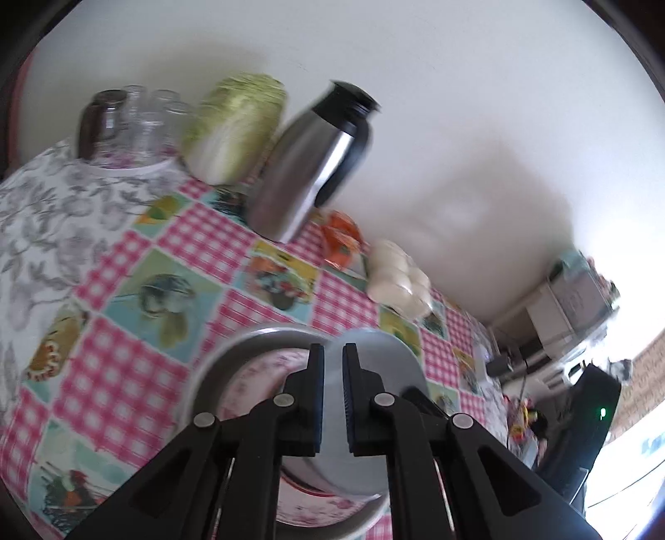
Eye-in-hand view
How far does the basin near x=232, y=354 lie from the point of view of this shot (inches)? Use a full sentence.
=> The basin near x=232, y=354 appears at a camera distance of 8.2 in.
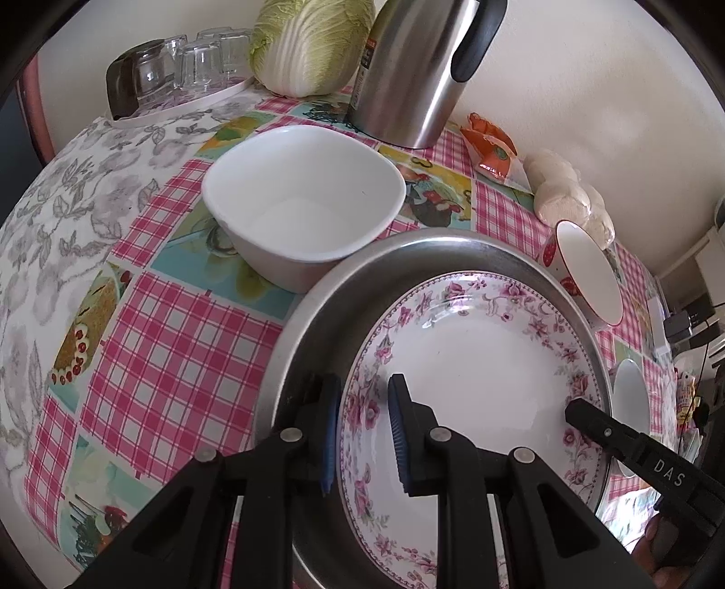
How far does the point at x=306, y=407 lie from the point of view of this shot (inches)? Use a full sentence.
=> The point at x=306, y=407 appears at a camera distance of 3.7 in.
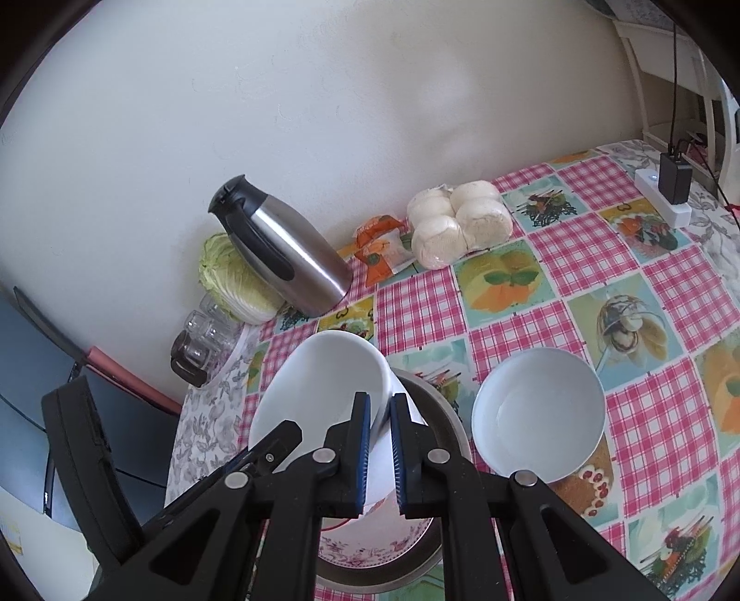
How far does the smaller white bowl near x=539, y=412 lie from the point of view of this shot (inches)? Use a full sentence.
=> The smaller white bowl near x=539, y=412 appears at a camera distance of 8.4 in.
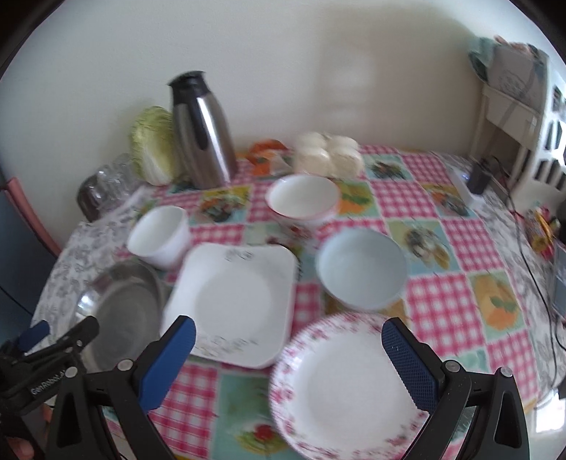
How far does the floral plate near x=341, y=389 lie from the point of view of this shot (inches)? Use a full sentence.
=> The floral plate near x=341, y=389 appears at a camera distance of 7.6 in.
